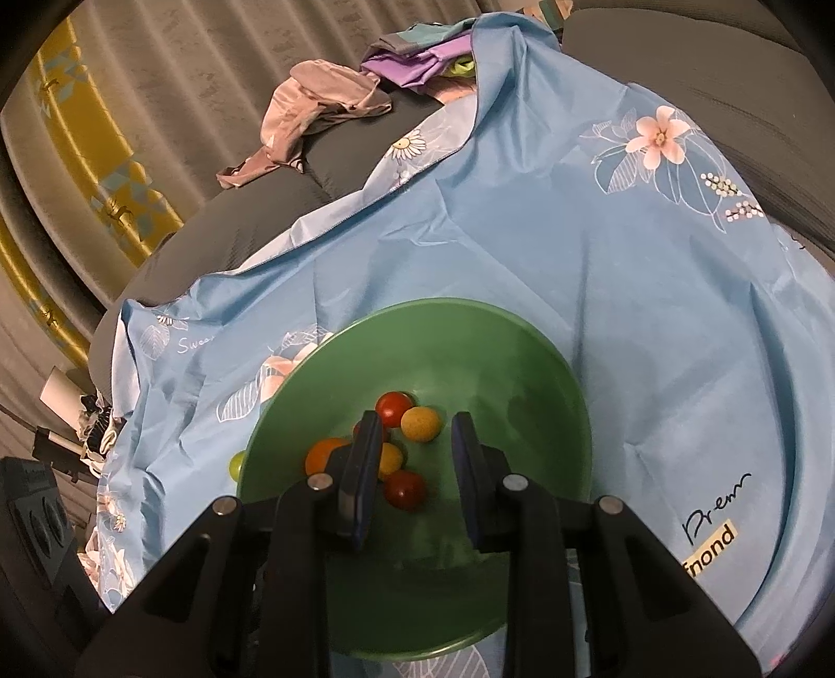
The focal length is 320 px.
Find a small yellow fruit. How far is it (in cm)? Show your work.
Location: (421, 424)
Endpoints: (401, 421), (441, 426)
Size in pixels = √((441 − 401)² + (426 − 421)²) = 40 px
Actual size ≈ 2.9 cm
Depth = focal length × actual size / size in pixels = 320 × 2.9 / 40 = 23.2 cm
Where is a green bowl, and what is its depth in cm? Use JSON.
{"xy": [418, 594], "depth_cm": 14.7}
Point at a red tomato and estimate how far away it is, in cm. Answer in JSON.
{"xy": [404, 488], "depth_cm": 18.6}
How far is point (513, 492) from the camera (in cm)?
7.1
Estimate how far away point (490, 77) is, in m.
0.36
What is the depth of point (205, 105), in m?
0.60
